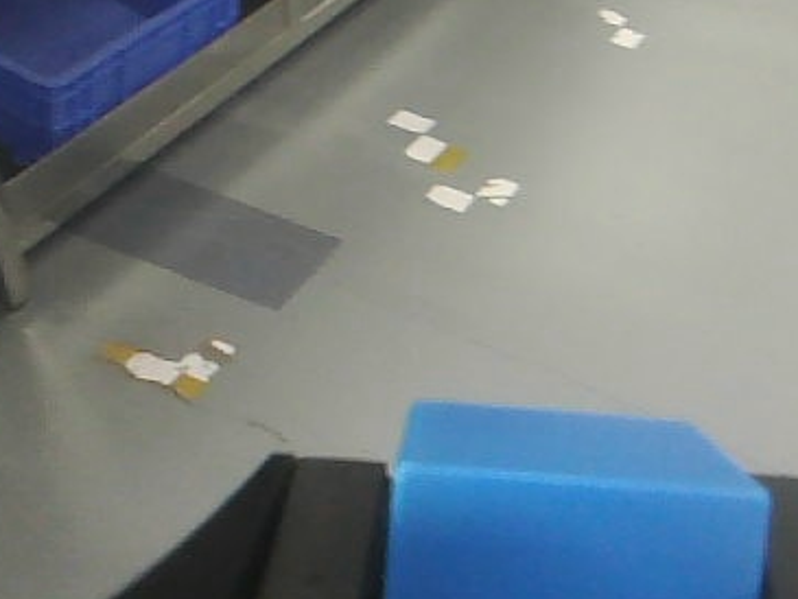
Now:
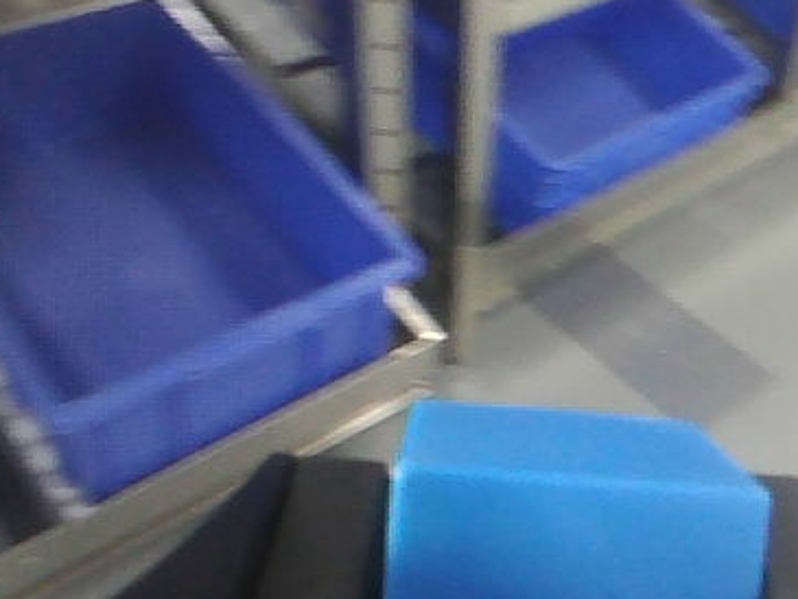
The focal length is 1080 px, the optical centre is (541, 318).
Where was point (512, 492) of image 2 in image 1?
[514, 493]
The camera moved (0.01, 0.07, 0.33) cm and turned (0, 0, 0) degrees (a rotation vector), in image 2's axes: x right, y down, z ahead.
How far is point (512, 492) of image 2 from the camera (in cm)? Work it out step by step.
Match in image 1: (514, 493)
Lens distortion: small
Corrected for the turn = (514, 493) rotated by (0, 0, 0) degrees = (514, 493)
Disparity in x = 514 - 512 = 2 px, too small to triangulate
Depth ~ 9.8 cm
